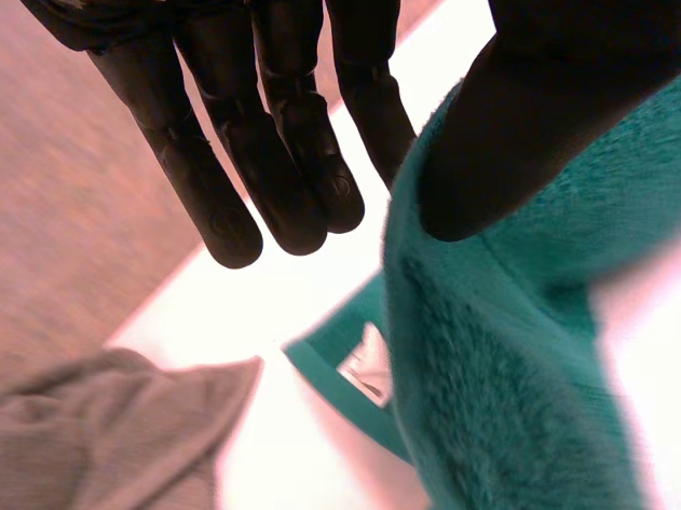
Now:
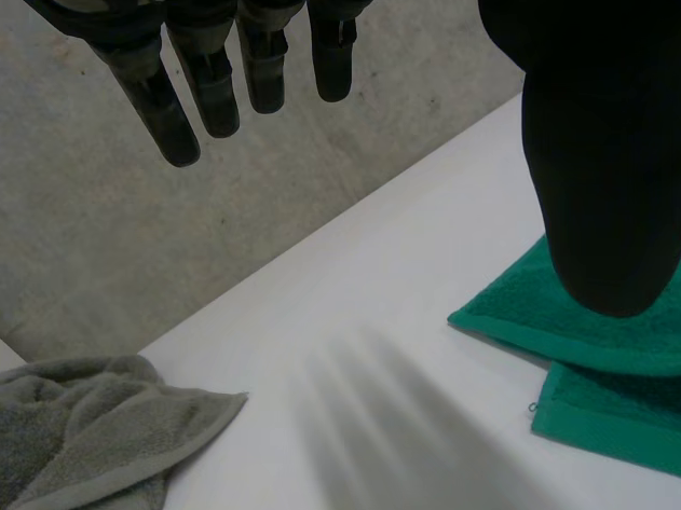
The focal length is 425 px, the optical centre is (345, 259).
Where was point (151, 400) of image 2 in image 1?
[165, 387]
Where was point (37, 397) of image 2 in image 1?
[38, 415]
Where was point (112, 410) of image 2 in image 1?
[131, 406]
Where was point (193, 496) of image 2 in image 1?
[245, 461]
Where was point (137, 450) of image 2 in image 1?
[174, 436]
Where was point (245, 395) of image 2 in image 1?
[258, 357]
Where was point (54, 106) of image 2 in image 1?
out of view
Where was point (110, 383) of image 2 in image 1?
[114, 381]
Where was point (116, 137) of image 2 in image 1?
[13, 116]
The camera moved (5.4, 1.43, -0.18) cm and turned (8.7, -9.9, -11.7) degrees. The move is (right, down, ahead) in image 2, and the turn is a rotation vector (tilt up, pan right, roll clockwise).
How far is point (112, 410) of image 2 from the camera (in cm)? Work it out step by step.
In image 1: (131, 406)
Lens distortion: small
Corrected for the turn = (131, 406) rotated by (-8.7, 9.9, 11.7) degrees = (177, 428)
Shift in x = 177 − 112 = 65 px
Pixels from centre = 177 − 345 = -168 px
Depth = (focal length × move right − pixels from centre × move ahead) / shift = (425 × 5.4 − (-168) × (-0.18)) / 65 = (2295 − 30.24) / 65 = 2264.76 / 65 = 34.8 cm
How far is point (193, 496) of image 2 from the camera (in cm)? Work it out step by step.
In image 1: (245, 461)
Lens distortion: small
Corrected for the turn = (245, 461) rotated by (-8.7, 9.9, 11.7) degrees = (268, 518)
Shift in x = 268 − 193 = 75 px
Pixels from centre = 268 − 345 = -77 px
Depth = (focal length × move right − pixels from centre × move ahead) / shift = (425 × 5.4 − (-77) × (-0.18)) / 75 = (2295 − 13.86) / 75 = 2281.14 / 75 = 30.4 cm
